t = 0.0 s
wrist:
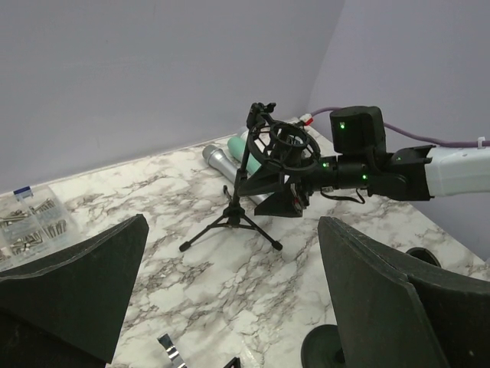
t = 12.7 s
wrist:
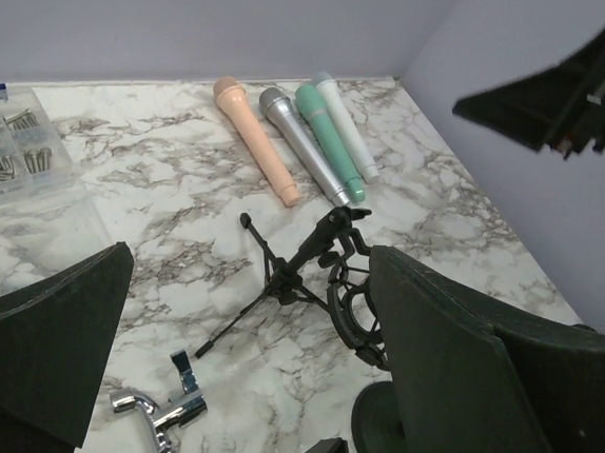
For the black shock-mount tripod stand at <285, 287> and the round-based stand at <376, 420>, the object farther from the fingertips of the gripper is the round-based stand.
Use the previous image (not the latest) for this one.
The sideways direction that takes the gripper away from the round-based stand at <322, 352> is left.
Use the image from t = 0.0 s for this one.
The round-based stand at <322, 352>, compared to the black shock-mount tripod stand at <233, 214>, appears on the right side in the image.
